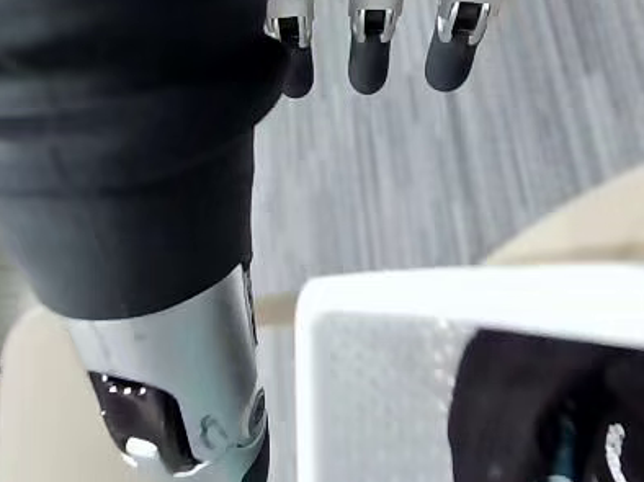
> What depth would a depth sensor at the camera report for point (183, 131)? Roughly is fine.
5 centimeters
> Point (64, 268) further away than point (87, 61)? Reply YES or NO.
YES
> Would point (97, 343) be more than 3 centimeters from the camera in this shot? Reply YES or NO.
YES
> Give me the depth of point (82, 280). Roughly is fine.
7 centimeters
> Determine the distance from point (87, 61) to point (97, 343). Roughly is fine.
4 centimeters
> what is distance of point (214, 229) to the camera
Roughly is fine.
7 centimeters
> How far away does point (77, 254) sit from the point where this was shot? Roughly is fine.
6 centimeters
